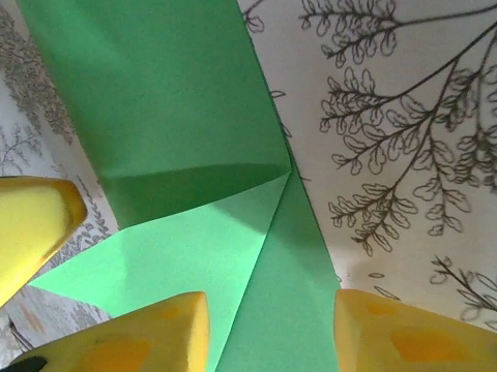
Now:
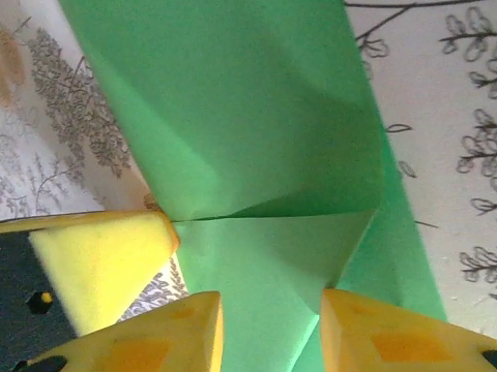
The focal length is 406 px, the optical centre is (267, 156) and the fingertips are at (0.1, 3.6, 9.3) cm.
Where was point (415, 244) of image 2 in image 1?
[304, 198]
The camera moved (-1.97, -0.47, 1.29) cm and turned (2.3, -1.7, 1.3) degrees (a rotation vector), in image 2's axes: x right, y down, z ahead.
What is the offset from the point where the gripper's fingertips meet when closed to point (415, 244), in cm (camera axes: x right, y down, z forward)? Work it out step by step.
Match in image 1: (304, 198)
Lens distortion: small
With the camera's turn undone = (304, 198) rotated by (-2.3, 1.7, -1.3) degrees = (318, 214)
Shift in x = 318 - 415 = -97 px
Pixels from centre = 318 - 267 = 51 px
Depth = (focal length · move right - pixels from centre · move ahead) / shift = (406 · (-1.97) - 51 · 1.29) / (-97) = (-799.82 - 65.79) / (-97) = -865.61 / (-97) = 8.9 cm
Right of the camera = (x - centre x) · depth / focal length = (415 - 267) · 8.9 / 406 = 3.2 cm
Down from the camera = (y - centre y) · depth / focal length = (244 - 156) · 8.9 / 406 = 1.9 cm
Offset = (right, down, depth) - fingertips = (3.2, 1.9, 8.9) - (0.1, 3.6, 9.3) = (3.1, -1.7, -0.4) cm
Between the fingers? maybe
